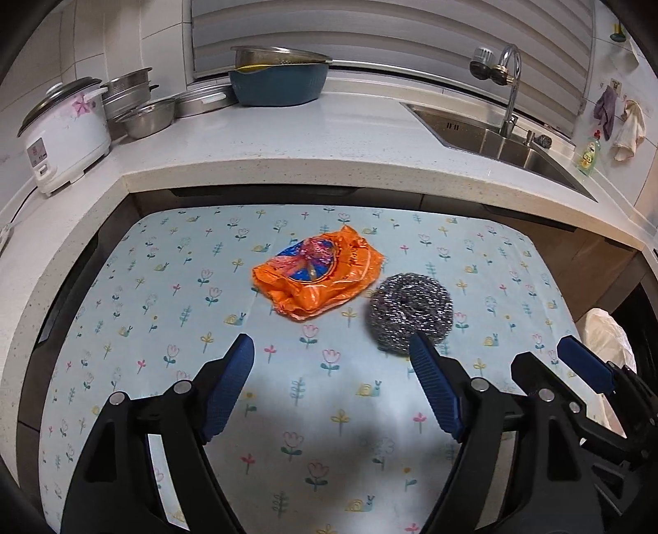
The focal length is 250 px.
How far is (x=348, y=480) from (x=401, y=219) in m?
0.31

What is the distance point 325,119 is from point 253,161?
21.8cm

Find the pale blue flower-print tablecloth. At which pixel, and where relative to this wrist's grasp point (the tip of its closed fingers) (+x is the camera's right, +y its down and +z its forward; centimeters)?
[165, 288], offset (-18.9, -1.0, 11.6)

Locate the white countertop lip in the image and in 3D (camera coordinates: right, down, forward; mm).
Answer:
(288, 177), at (-56, -121, 326)

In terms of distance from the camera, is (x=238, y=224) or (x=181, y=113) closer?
(x=238, y=224)

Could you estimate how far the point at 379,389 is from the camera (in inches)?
7.25

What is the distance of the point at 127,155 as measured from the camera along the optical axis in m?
0.37

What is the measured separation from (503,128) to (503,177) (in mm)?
520

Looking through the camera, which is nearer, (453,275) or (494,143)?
(453,275)

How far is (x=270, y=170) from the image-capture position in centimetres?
31.9

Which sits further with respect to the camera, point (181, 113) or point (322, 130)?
point (181, 113)

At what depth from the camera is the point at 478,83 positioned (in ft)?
2.07

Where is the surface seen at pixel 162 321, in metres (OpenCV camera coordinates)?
(-0.174, 0.057, 0.217)

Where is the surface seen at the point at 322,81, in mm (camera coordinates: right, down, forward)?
(-20, -491, 543)

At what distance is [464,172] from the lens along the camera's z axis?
31.6 centimetres

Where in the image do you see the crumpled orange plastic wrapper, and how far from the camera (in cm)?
(317, 273), 24.8 cm

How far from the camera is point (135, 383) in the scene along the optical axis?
0.549ft

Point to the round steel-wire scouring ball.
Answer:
(411, 312)

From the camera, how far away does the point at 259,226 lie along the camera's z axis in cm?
31.8

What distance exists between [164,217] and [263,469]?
374 mm

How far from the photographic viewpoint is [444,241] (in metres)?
0.31
